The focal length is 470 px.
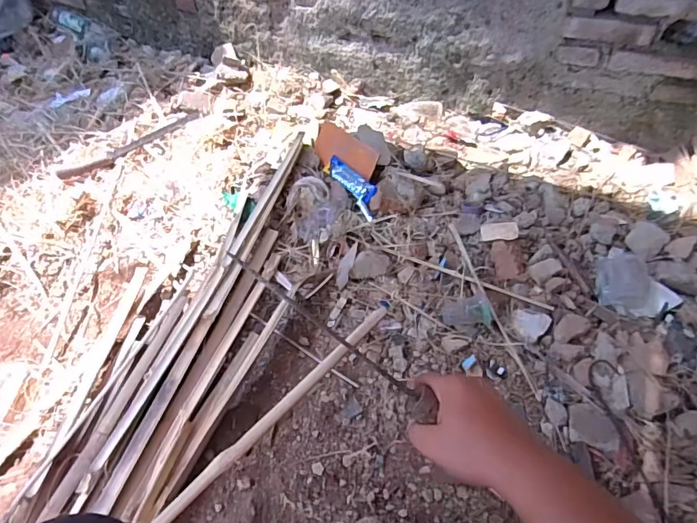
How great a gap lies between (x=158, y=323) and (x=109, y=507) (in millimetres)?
330

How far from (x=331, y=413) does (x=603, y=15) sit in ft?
3.731

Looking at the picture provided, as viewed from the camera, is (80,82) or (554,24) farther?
(80,82)

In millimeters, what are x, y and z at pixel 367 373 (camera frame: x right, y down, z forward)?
(36, 215, 901)

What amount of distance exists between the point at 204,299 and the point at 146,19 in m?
1.155

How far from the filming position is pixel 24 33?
5.293 ft

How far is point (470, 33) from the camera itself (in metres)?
1.258

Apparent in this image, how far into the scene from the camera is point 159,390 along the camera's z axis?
2.682ft

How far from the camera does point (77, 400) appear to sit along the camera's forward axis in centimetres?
82.3

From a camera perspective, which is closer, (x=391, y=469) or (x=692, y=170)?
(x=391, y=469)

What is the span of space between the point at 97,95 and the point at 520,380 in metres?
1.402

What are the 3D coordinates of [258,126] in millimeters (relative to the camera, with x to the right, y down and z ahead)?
(-260, -386, 1334)

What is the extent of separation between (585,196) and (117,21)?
1616 mm

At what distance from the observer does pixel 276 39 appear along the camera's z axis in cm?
146.5

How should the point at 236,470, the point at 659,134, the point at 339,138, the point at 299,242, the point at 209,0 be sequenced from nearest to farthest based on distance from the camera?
the point at 236,470 → the point at 299,242 → the point at 339,138 → the point at 659,134 → the point at 209,0

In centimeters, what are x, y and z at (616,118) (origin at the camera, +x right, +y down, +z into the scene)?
(73.5, -39.2, 130.6)

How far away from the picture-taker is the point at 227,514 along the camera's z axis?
2.417 ft

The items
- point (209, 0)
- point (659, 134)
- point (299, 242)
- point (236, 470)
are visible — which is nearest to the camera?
point (236, 470)

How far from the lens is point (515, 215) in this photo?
1132 millimetres

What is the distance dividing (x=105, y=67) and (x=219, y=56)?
0.375 meters

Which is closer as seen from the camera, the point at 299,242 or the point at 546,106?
the point at 299,242

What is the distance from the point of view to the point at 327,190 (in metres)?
1.123

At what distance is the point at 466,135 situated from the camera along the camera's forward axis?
1.357 m
